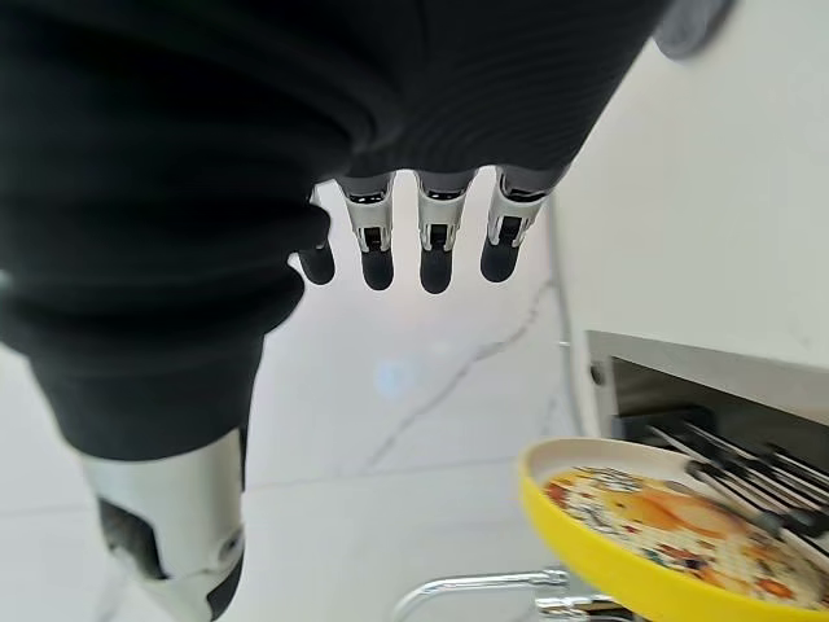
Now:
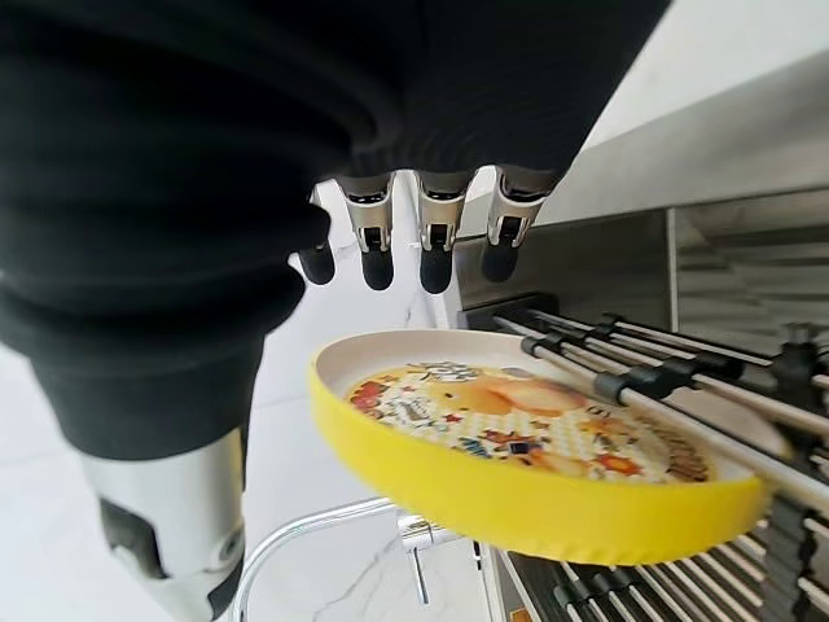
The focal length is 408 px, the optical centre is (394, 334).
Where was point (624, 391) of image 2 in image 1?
[784, 531]
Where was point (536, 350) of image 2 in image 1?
[700, 474]
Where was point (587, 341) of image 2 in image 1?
[749, 472]
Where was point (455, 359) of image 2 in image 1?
[616, 466]
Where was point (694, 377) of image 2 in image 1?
out of view
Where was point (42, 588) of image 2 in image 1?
hidden
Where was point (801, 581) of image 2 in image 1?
out of view
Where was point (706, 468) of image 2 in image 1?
out of view
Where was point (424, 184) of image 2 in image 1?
on the gripper
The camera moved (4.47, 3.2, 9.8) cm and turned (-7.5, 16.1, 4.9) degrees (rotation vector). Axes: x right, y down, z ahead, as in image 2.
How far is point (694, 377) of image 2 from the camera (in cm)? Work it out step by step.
In image 1: out of view, so can't triangulate
Depth ≈ 16.1 cm
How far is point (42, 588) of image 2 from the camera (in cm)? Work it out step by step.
In image 1: hidden, so can't triangulate
Depth ≈ 50.8 cm
